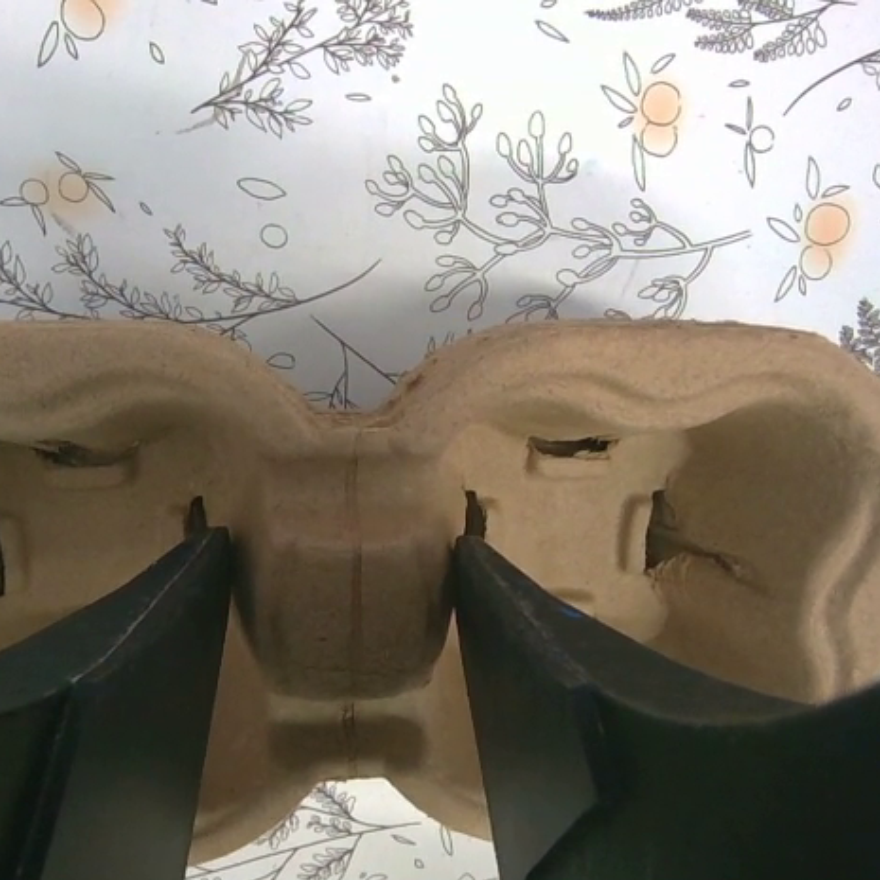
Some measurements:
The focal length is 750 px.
sideways offset the tan pulp cup carrier vs gripper
Right by 0.083 m.
How far is the tan pulp cup carrier from where the picture was taken?
Roughly 0.166 m.
